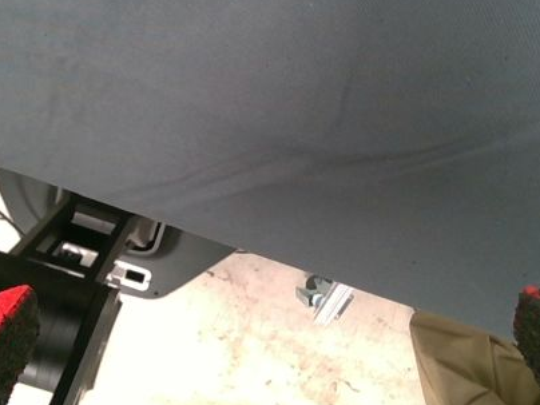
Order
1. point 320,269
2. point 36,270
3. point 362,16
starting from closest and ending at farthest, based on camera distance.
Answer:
point 362,16
point 320,269
point 36,270

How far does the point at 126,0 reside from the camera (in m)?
0.195

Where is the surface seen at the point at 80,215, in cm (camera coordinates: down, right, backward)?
(2.1, -29.5, -78.5)

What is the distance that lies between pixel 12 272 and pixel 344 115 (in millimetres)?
425

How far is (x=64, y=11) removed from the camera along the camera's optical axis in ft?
0.647

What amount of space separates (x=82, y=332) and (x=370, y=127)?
0.402 metres

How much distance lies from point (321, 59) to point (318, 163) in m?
0.049

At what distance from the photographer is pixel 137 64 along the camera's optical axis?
0.688ft

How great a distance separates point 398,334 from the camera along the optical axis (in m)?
1.489

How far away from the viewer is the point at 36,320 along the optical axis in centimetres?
9.7

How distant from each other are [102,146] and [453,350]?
106.8cm

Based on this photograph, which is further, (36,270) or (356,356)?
(356,356)

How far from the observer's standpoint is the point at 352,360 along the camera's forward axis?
1559 millimetres

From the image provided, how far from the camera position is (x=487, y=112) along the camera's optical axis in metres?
0.219

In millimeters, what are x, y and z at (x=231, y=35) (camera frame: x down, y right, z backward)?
(-67, -15, -203)

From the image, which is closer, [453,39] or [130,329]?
[453,39]

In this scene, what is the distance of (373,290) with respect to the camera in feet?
0.908

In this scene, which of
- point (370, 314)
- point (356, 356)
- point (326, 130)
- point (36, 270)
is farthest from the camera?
point (356, 356)

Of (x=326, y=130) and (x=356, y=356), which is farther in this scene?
(x=356, y=356)

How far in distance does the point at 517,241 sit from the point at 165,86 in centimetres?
18.2

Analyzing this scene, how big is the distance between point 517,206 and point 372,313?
4.079 ft

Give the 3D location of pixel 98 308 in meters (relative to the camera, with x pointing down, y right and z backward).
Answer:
(0.109, -0.178, -0.528)

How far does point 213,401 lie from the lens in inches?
66.72
